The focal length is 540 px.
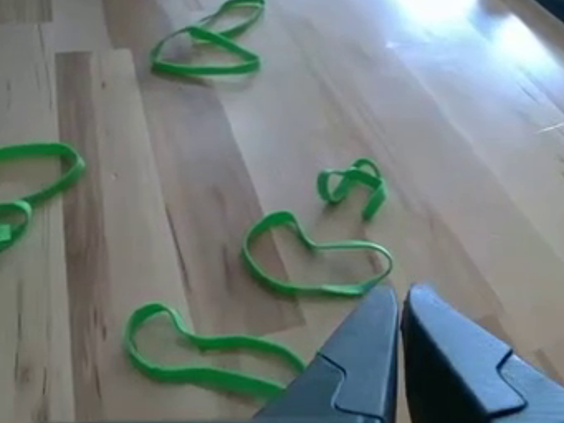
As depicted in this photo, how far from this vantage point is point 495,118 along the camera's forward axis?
0.336m

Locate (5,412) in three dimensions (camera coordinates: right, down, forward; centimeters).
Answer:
(-9.2, 6.8, 19.2)

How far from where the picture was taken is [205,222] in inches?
10.18

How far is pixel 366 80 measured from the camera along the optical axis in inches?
14.05

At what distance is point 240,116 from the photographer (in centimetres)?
31.9

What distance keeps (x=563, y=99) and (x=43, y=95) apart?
1.092ft

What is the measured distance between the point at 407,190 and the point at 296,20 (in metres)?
0.192

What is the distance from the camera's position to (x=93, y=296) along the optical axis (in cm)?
22.7

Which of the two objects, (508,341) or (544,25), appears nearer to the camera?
(508,341)

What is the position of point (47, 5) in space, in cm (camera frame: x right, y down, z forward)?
(-15.9, -14.2, 39.5)

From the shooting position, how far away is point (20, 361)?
206 mm

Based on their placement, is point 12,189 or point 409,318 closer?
point 409,318

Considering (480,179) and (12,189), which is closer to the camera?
(12,189)

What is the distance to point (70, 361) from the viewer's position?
0.678 ft

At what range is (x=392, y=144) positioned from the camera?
309 mm

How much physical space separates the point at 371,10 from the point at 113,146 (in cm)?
24.9

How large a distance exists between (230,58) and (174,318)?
0.204 metres
